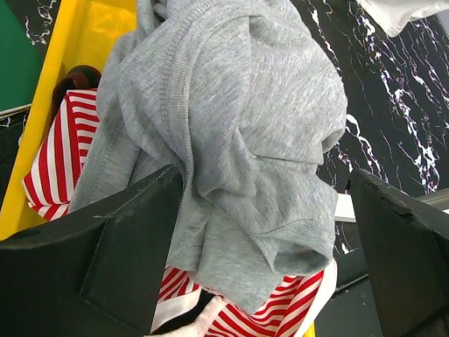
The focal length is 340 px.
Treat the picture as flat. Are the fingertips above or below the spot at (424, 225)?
Above
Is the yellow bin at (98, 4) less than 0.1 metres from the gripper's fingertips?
Nope
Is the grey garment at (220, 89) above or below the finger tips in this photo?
Above
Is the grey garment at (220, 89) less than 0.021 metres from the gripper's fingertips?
Nope
